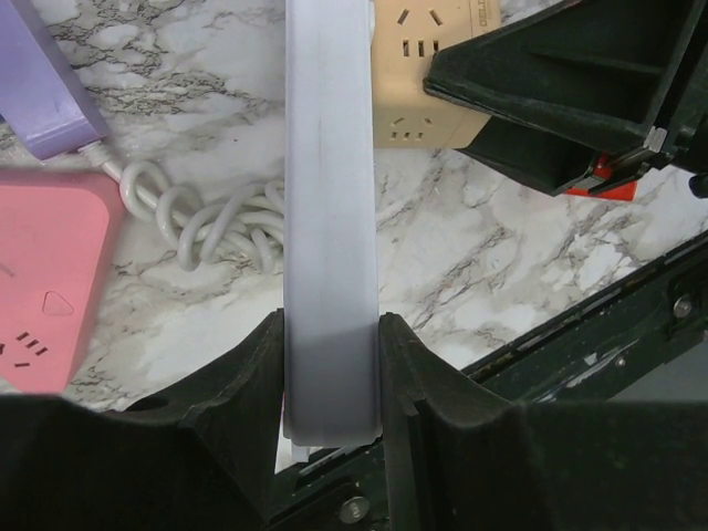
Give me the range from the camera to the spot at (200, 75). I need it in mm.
Roughly 259mm
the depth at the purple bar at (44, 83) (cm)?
Roughly 19.5cm
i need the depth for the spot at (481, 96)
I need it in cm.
Roughly 17.4cm
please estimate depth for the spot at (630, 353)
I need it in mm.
Roughly 492mm
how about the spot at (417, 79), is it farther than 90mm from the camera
Yes
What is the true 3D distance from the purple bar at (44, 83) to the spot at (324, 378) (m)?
Roughly 0.188m
